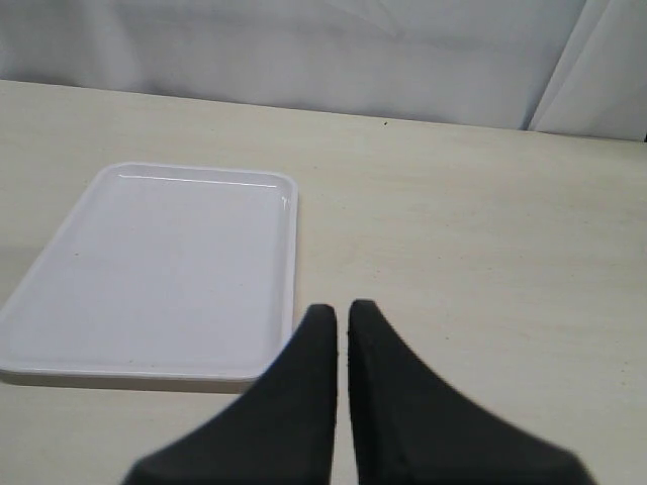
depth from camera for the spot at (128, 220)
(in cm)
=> 46.2 centimeters.
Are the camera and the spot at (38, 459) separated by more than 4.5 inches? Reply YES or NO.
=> YES.
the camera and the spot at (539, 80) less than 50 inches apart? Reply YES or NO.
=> YES.
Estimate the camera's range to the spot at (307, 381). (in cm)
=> 7.9 centimeters.
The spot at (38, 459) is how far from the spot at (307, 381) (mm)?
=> 278 millimeters.
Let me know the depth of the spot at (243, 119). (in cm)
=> 68.1 centimeters.
